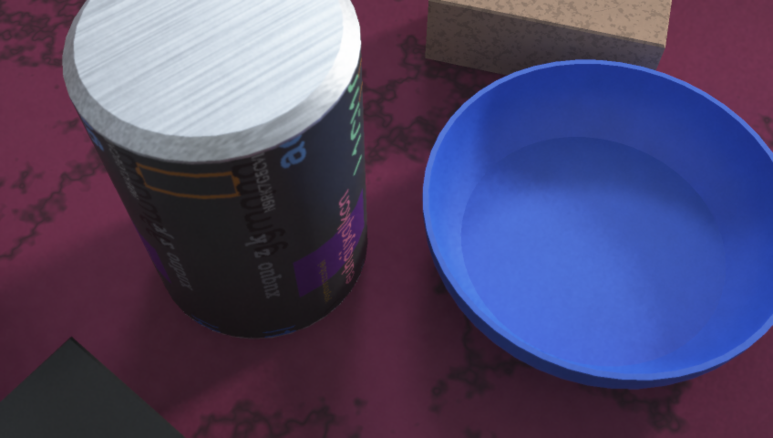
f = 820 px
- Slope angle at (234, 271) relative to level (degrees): 90 degrees
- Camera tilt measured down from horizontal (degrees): 59 degrees
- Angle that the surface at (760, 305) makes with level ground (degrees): 67 degrees
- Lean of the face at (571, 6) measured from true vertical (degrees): 90 degrees
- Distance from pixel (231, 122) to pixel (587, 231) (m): 0.16m
